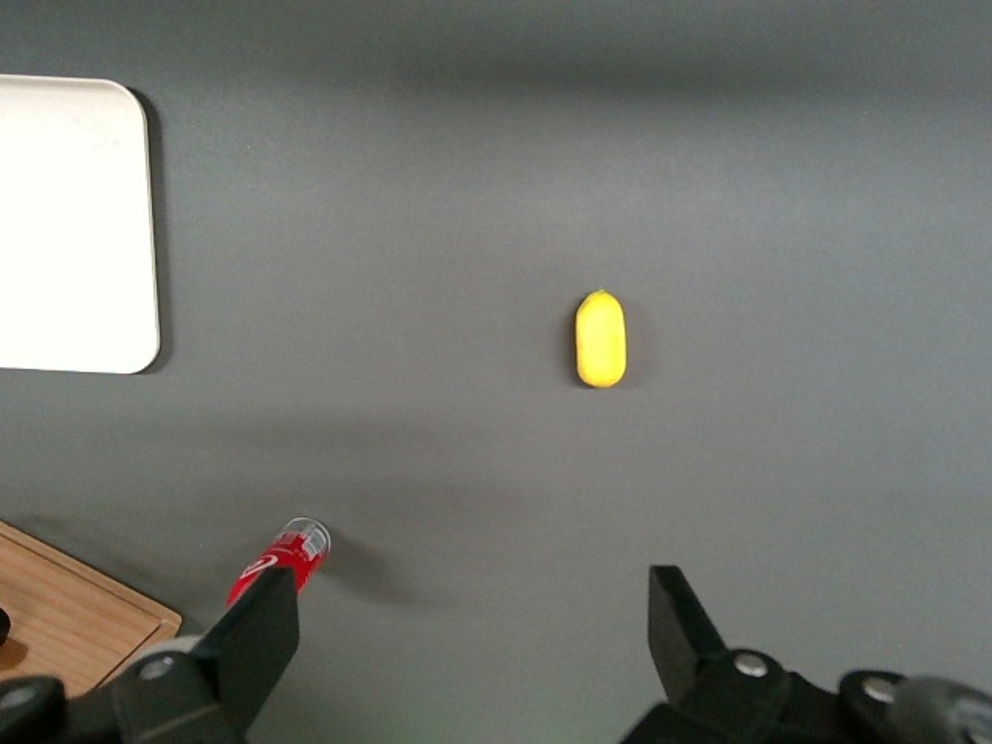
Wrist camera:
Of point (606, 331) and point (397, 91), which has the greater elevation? point (606, 331)
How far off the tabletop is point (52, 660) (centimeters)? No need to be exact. 12 centimeters
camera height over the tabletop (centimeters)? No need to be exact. 57 centimeters
